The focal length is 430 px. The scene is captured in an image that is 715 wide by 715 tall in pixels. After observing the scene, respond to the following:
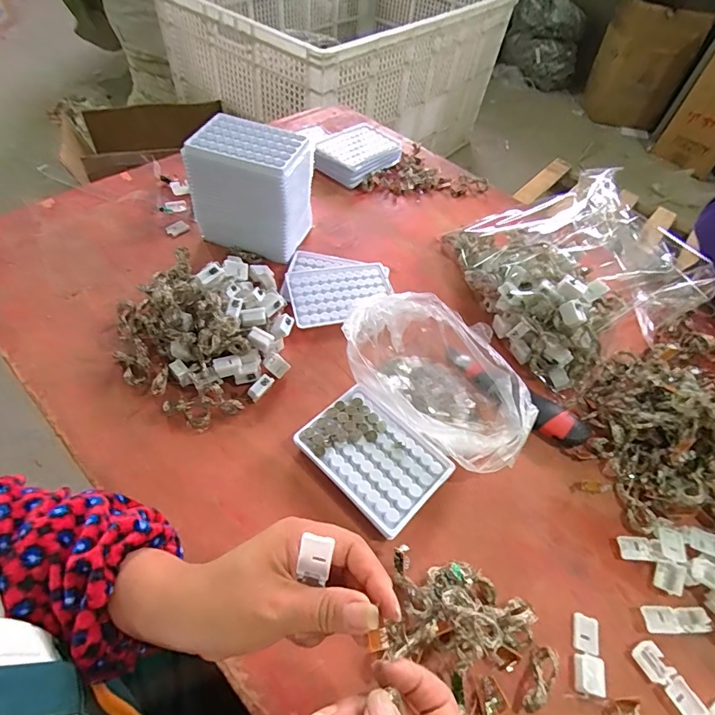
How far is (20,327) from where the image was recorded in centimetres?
47.0

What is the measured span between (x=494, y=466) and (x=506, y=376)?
0.102m

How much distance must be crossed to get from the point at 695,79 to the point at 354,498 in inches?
91.92

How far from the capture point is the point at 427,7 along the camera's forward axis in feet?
5.823

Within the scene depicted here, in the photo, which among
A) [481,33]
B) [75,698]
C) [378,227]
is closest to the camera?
[75,698]

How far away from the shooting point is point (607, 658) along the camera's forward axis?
0.346 m

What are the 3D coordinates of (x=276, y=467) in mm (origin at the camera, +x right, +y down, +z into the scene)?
(-77, 105, 413)

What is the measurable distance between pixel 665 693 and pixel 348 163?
73.1 centimetres

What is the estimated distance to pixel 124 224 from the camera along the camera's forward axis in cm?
59.0

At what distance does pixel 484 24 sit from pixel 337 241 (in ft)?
4.312

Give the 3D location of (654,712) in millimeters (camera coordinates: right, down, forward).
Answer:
(229, 273, 332)

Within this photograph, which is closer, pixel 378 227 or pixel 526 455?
pixel 526 455

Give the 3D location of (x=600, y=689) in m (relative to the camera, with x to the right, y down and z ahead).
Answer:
(0.186, 0.255, 0.331)

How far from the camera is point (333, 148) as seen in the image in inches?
28.02

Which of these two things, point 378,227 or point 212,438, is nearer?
point 212,438

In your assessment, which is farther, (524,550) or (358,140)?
(358,140)

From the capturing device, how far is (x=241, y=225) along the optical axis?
1.784 feet

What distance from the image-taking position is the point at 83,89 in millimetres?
1711

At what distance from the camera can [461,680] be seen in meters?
0.318

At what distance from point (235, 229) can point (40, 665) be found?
18.07 inches

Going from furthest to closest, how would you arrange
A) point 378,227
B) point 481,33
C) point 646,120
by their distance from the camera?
point 646,120, point 481,33, point 378,227

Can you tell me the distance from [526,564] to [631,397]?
0.228 meters

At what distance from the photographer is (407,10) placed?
179.8 cm
